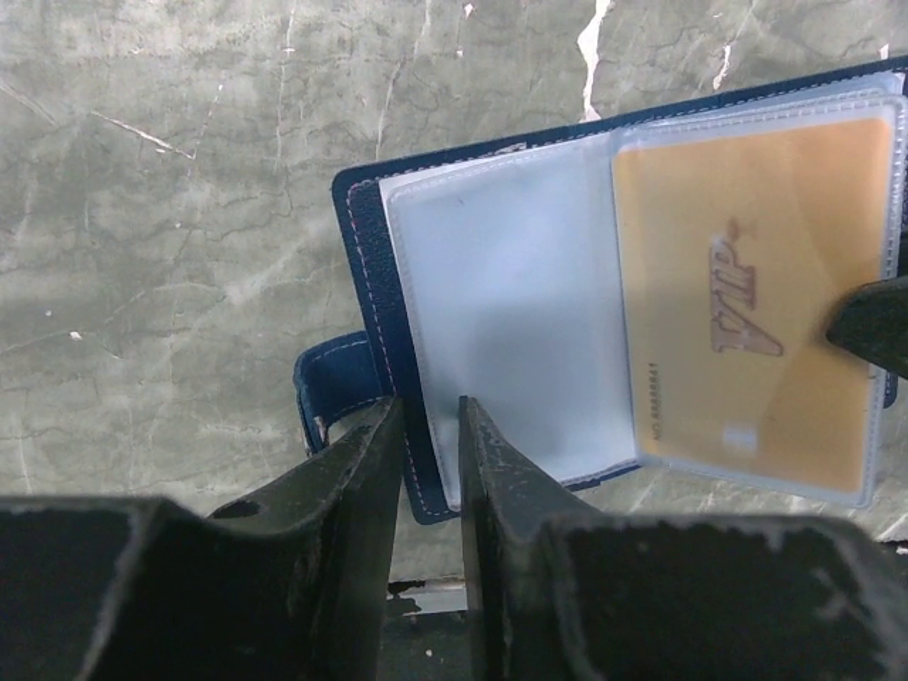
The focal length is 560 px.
> Find the left/right offset of the card holder near x=528, y=268 relative to the tips of the gripper. I need it in centimetres.
Right 1.8 cm
> Check: the tan-gold credit card near x=748, y=233 lies to the left of the end effector?
No
> How far forward until the jaws are level with the card holder near x=528, y=268? I need it in centimetres.
Roughly 2.3 cm
